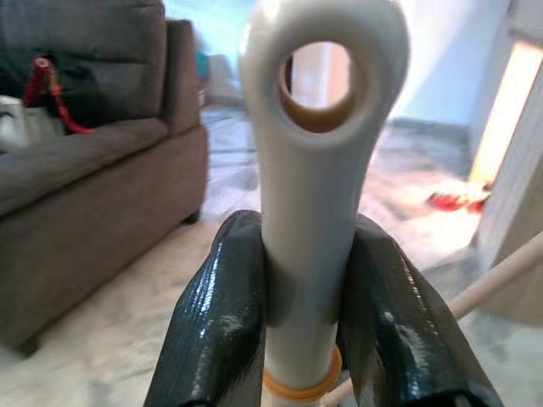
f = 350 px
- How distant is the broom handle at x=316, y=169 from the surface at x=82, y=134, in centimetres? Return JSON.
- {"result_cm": 108.4}
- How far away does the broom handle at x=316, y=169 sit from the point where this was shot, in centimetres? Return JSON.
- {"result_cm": 6.1}
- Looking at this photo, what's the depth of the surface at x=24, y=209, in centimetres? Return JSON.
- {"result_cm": 82.7}
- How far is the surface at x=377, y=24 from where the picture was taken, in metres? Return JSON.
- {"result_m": 0.067}
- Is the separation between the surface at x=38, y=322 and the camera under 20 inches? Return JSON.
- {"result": false}
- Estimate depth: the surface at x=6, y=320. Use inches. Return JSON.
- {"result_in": 33.6}
